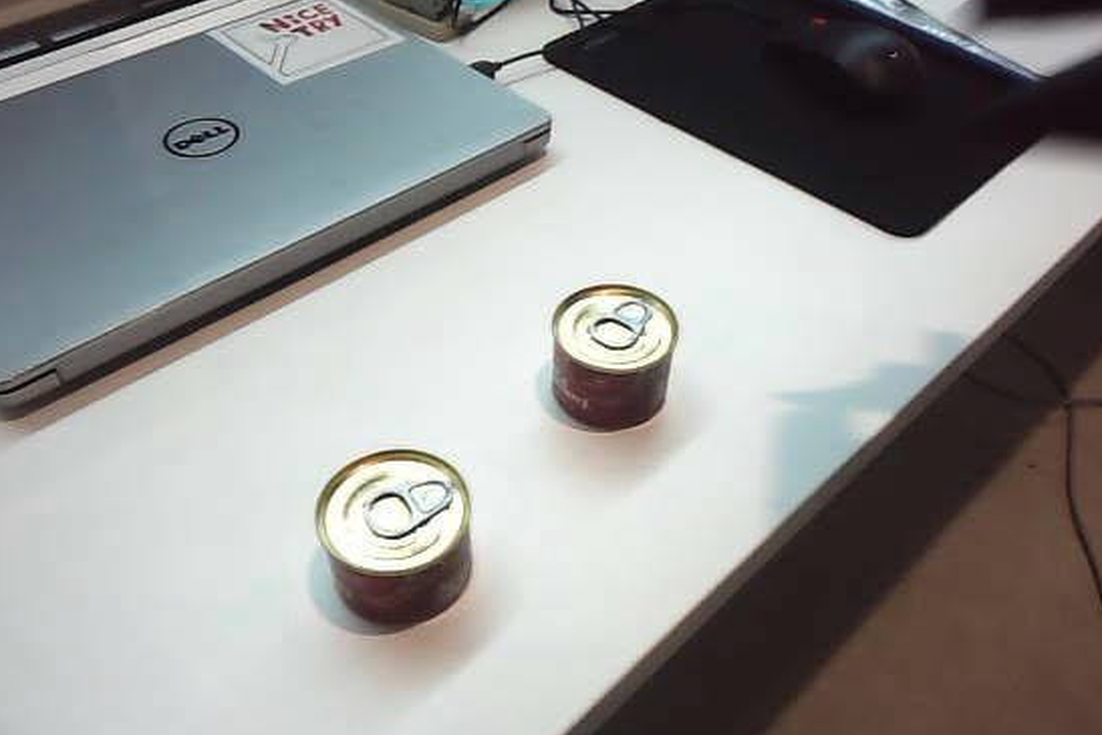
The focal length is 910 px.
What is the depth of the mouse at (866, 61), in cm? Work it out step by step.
Physical span ≈ 9.2 cm
Edge pixels: (795, 26), (923, 89)
Span in the image = sqrt((923 - 795)^2 + (89 - 26)^2) = 143 px
Depth = focal length * physical span / span in the image = 910 * 9.2 / 143 = 58.5 cm
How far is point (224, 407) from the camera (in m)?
0.398
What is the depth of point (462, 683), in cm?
31.6
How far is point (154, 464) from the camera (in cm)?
37.7
